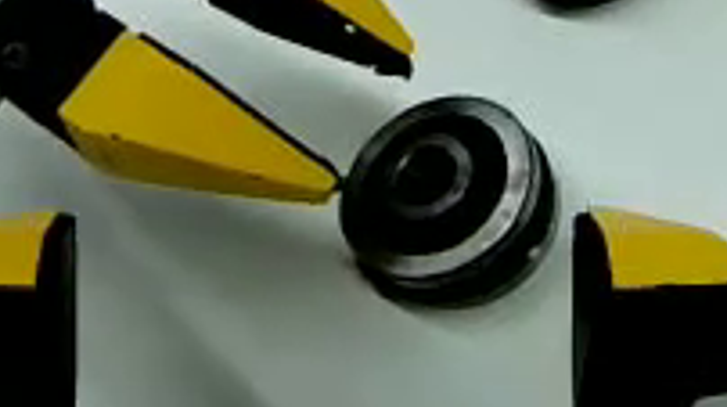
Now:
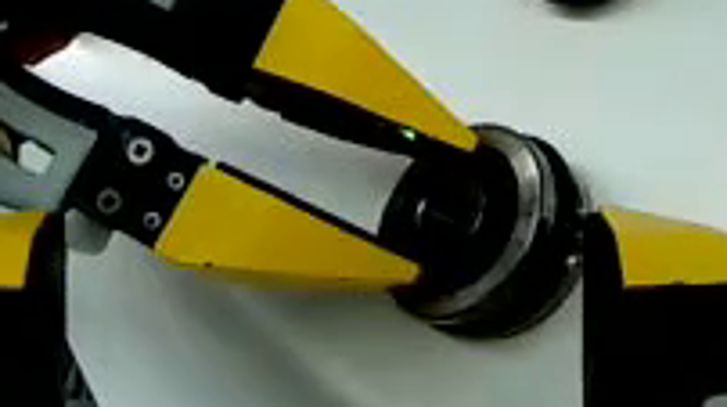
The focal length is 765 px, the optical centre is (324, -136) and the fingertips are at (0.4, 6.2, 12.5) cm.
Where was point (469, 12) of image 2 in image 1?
out of view
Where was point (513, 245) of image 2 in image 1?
[500, 221]
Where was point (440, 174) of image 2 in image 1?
[422, 139]
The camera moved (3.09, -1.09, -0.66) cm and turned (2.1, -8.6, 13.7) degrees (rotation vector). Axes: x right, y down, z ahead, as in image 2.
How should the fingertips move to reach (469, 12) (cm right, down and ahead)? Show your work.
Match in image 1: out of view, so can't triangulate
Depth ≈ 20.3 cm
Right of the camera ≈ 4.0 cm
Down from the camera ≈ 4.0 cm
Offset = (right, down, depth) − fingertips = (4.0, 4.0, 20.3) − (0.4, 6.2, 12.5) = (3.6, -2.2, 7.8) cm
Is that point where the fingertips would close? no
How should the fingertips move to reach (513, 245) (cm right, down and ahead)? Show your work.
Match in image 1: (500, 221)
Lens distortion: large, but it mostly cancels out here
Corrected for the turn = (500, 221) rotated by (-2.1, 8.6, -13.7) degrees = (721, 207)
Shift in x = 721 − 513 = 208 px
Pixels from centre = 721 − 324 = 397 px
Depth = (focal length × move right − pixels from centre × move ahead) ÷ shift = (765 × 3.09 − 397 × (-0.66)) ÷ 208 = (2363.85 − (-262.02)) ÷ 208 = 2625.87 ÷ 208 = 12.6 cm
Right of the camera ≈ 3.5 cm
Down from the camera ≈ 7.0 cm
Offset = (right, down, depth) − fingertips = (3.5, 7.0, 12.6) − (0.4, 6.2, 12.5) = (3.1, 0.8, 0.1) cm
Is that point where the fingertips would close? maybe
